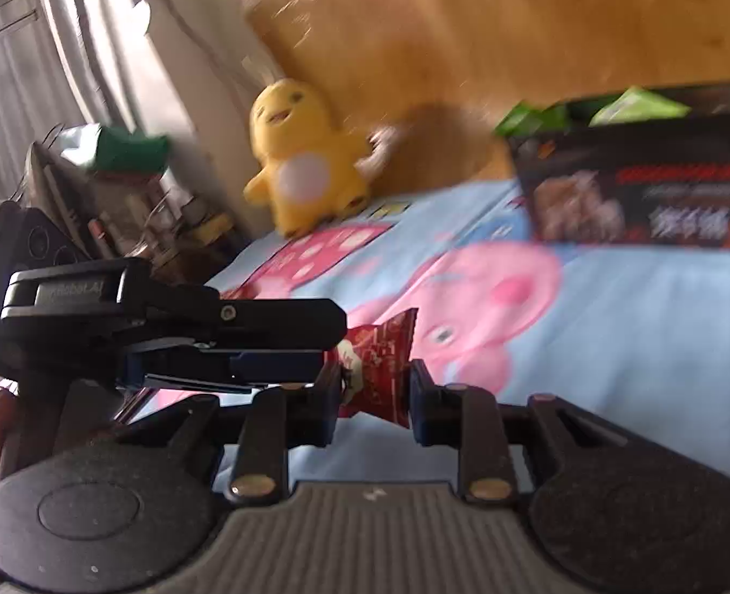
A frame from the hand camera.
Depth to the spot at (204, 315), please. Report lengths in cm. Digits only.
11.6
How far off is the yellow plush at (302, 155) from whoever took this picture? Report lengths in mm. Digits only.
501
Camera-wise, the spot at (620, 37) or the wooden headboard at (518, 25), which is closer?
spot at (620, 37)
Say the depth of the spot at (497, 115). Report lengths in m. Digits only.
0.439
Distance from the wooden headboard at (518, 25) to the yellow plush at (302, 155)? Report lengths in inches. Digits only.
12.5
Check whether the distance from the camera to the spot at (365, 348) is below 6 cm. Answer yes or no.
No.
